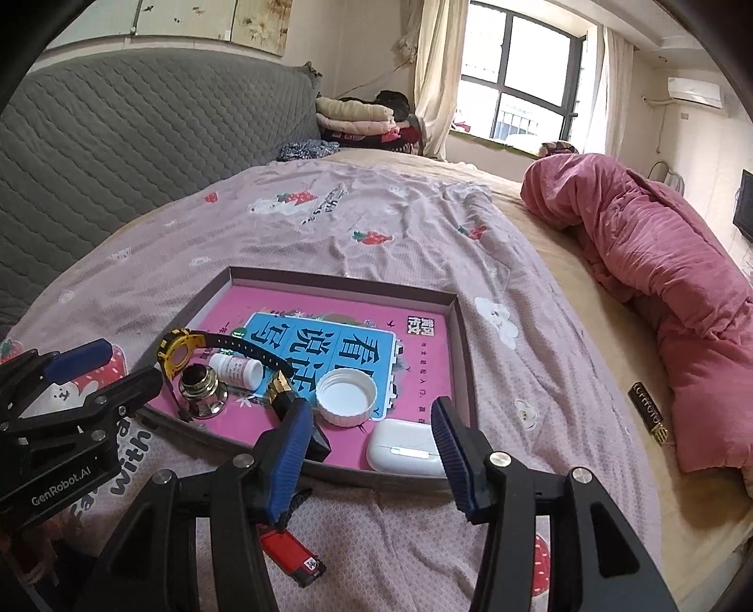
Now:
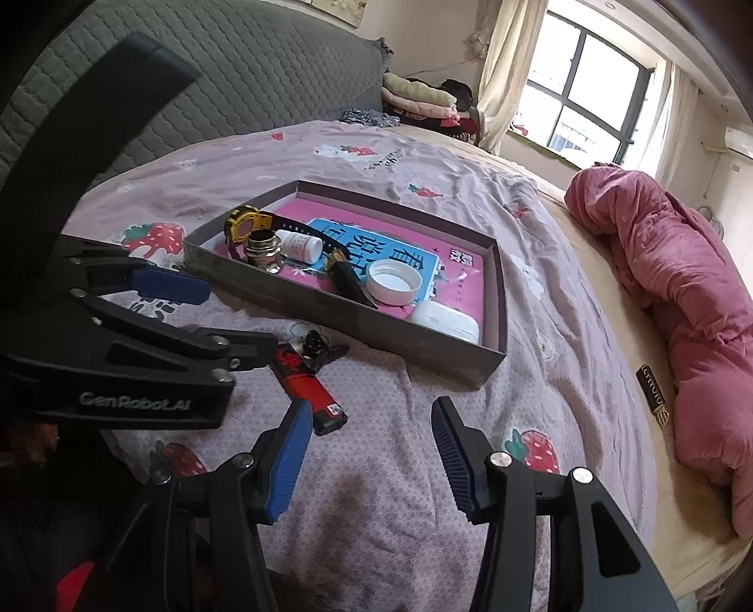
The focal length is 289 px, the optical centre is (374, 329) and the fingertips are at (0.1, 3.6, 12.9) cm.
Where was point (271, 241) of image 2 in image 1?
[206, 381]
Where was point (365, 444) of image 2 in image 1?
[349, 585]
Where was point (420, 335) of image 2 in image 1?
[382, 479]
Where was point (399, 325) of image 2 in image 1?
[357, 473]
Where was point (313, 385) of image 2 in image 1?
[286, 542]
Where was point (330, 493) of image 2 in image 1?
out of view
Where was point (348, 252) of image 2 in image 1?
[291, 367]
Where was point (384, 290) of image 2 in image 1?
[337, 417]
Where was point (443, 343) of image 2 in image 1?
[408, 480]
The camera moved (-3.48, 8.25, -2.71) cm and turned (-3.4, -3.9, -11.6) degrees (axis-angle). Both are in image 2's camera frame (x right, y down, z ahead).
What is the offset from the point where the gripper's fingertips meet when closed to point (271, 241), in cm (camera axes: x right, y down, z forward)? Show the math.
In image 1: (206, 381)
Lens distortion: too large to triangulate
Depth ≈ 24.1 cm
Right of the camera ≈ -9.2 cm
Down from the camera ≈ -8.0 cm
Offset = (right, down, depth) - fingertips = (-9.2, -8.0, 24.1) - (0.1, 3.6, 12.9) = (-9.3, -11.6, 11.2) cm
Between the fingers? no
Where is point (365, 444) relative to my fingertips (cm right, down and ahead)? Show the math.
In image 1: (349, 585)
Lens distortion: too large to triangulate
Depth ≈ 17.3 cm
Right of the camera ≈ -0.5 cm
Down from the camera ≈ 7.2 cm
Offset = (right, down, depth) - fingertips = (-0.5, 7.2, 17.3) - (0.1, 3.6, 12.9) = (-0.6, 3.6, 4.4) cm
Between the fingers? no
